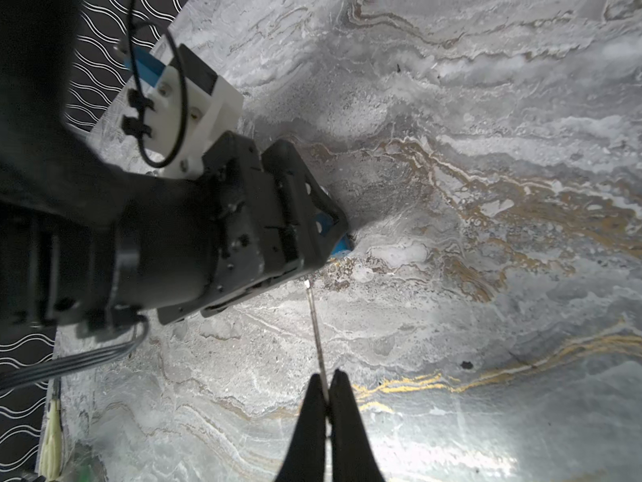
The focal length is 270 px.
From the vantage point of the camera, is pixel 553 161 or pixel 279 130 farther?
pixel 279 130

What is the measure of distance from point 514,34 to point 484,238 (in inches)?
4.72

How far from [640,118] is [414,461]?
0.658 feet

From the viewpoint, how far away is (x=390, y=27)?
21.4cm

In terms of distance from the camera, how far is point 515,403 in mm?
133

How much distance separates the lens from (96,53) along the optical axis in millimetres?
590

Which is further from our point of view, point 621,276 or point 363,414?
point 363,414

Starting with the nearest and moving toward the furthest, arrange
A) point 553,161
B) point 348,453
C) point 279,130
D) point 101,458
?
point 348,453
point 553,161
point 279,130
point 101,458

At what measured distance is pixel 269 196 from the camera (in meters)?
0.122

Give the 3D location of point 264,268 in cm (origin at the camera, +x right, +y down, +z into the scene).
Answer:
(-2.3, 1.0, 10.9)

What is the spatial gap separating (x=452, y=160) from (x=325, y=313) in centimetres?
13.5

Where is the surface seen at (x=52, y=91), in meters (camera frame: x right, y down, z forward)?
(-0.060, -0.032, 0.062)

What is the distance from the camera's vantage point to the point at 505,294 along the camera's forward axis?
5.61 inches

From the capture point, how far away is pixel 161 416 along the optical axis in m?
0.314

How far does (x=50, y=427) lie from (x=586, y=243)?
29.47 inches

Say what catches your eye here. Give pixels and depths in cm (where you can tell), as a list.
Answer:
- blue padlock [342,249]: 19.7 cm
- key [316,333]

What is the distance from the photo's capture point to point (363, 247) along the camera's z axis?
198 millimetres

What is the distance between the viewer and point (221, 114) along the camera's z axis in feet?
0.549
